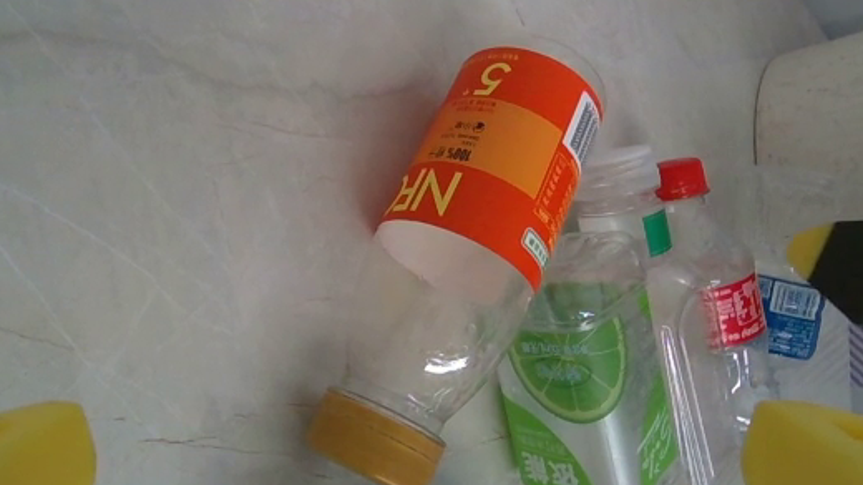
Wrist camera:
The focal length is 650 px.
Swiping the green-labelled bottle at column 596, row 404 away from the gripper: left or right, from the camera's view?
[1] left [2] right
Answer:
2
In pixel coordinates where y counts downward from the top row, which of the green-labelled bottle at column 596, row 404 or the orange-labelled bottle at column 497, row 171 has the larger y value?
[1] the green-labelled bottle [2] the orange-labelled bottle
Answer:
1
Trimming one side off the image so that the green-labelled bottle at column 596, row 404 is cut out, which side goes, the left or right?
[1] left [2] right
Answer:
2
